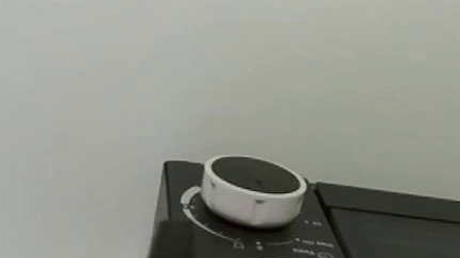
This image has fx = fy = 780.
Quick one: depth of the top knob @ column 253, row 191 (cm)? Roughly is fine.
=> About 29 cm.
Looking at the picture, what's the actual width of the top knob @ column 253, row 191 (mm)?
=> Best guess: 39 mm.
